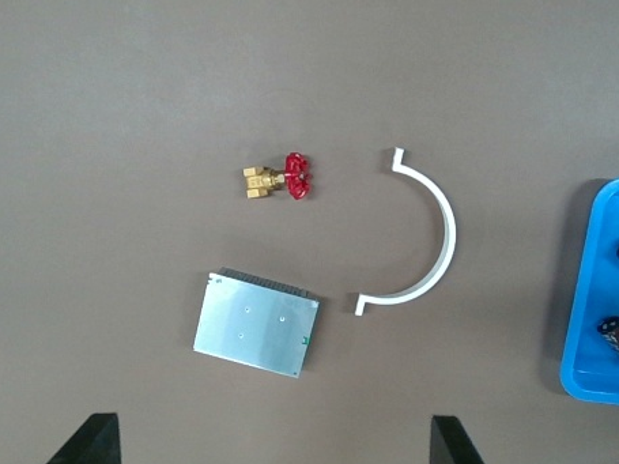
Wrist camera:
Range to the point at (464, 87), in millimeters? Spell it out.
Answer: five hundred ninety-two millimetres
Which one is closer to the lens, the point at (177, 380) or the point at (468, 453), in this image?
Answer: the point at (468, 453)
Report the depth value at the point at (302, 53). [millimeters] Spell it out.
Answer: five hundred ninety-six millimetres
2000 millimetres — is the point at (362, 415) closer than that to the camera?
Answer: yes
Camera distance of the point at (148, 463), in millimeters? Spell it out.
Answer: six hundred eighty-six millimetres
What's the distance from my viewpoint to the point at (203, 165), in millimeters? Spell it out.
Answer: six hundred twenty-one millimetres
